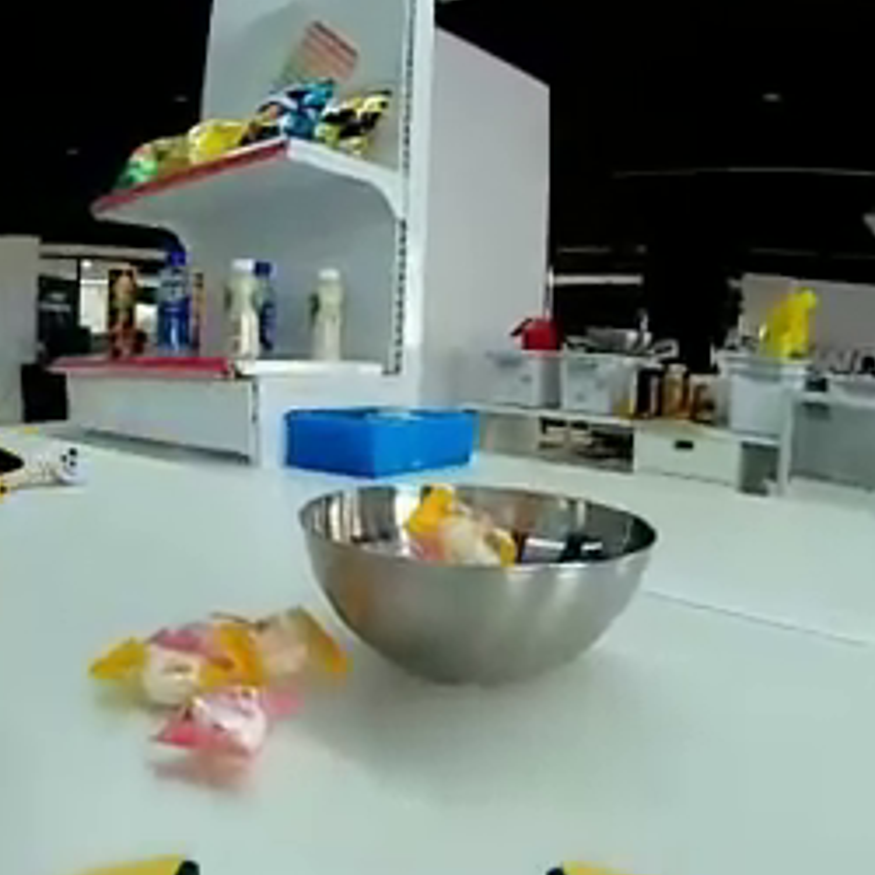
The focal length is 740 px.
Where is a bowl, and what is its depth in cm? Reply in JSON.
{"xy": [460, 624], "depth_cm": 33.6}
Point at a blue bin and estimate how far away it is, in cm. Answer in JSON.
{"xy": [358, 439], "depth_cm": 108.2}
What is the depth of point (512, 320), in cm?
354.6
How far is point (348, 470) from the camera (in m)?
1.102
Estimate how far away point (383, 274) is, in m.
1.341
